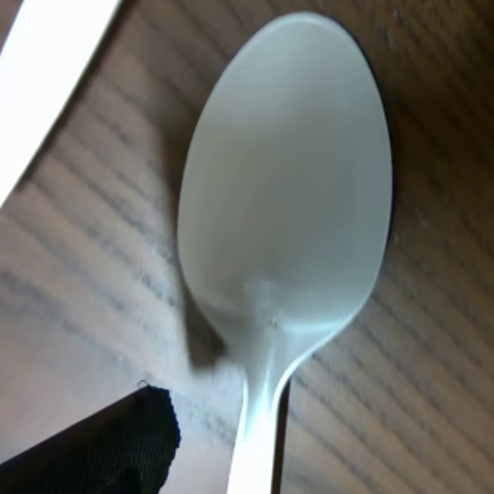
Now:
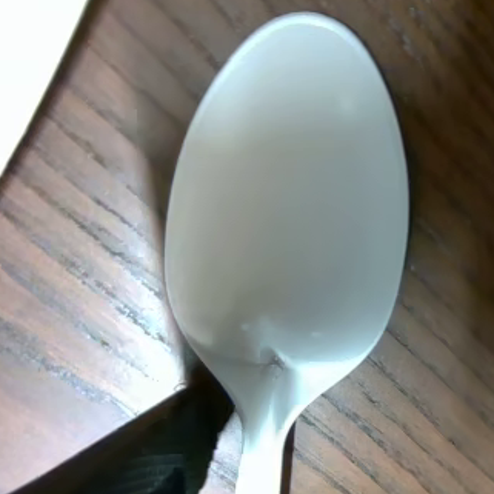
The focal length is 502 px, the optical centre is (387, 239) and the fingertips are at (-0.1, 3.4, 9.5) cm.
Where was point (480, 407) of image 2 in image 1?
[458, 371]
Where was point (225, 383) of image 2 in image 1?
[228, 342]
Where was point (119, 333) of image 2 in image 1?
[134, 296]
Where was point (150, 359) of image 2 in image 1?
[160, 321]
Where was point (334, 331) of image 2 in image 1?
[323, 294]
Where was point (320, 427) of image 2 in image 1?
[313, 386]
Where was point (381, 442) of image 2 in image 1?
[367, 404]
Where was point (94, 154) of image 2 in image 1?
[120, 135]
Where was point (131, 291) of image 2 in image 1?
[146, 258]
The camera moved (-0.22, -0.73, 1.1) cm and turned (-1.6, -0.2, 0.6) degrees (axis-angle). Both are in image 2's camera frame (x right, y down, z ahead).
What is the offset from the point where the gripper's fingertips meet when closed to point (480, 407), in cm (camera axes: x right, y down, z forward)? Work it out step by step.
In image 1: (458, 371)
Lens distortion: small
With the camera's turn undone = (458, 371) rotated by (1.6, 0.2, -0.6) degrees = (461, 355)
Shift in y = 355 − 407 = -52 px
Pixels from centre = 355 − 239 = 116 px
Depth = (focal length × move down − pixels from centre × move ahead) ÷ shift = (502 × (-0.73) − 116 × 1.1) ÷ (-52) = (-366.46 − 127.6) ÷ (-52) = -494.06 ÷ (-52) = 9.5 cm
Right of the camera = (x − centre x) × depth ÷ focal length = (480 − 387) × 9.5 ÷ 502 = 1.8 cm
Down from the camera = (y − centre y) × depth ÷ focal length = (407 − 239) × 9.5 ÷ 502 = 3.2 cm
Offset = (right, down, depth) − fingertips = (1.8, 3.2, 9.5) − (-0.1, 3.4, 9.5) = (1.9, -0.2, 0.0) cm
If I closed now, would that point be between the fingertips? yes
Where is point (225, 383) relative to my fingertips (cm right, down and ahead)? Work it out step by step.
In image 1: (228, 342)
Lens distortion: small
With the camera's turn undone = (228, 342) rotated by (1.6, 0.2, -0.6) degrees = (232, 329)
Shift in y = 329 − 383 = -54 px
Pixels from centre = 329 − 239 = 90 px
Depth = (focal length × move down − pixels from centre × move ahead) ÷ shift = (502 × (-0.73) − 90 × 1.1) ÷ (-54) = (-366.46 − 99) ÷ (-54) = -465.46 ÷ (-54) = 8.6 cm
Right of the camera = (x − centre x) × depth ÷ focal length = (225 − 387) × 8.6 ÷ 502 = -2.8 cm
Down from the camera = (y − centre y) × depth ÷ focal length = (383 − 239) × 8.6 ÷ 502 = 2.5 cm
Offset = (right, down, depth) − fingertips = (-2.8, 2.5, 8.6) − (-0.1, 3.4, 9.5) = (-2.7, -0.9, -0.9) cm
If I closed now, would that point be between the fingertips? maybe
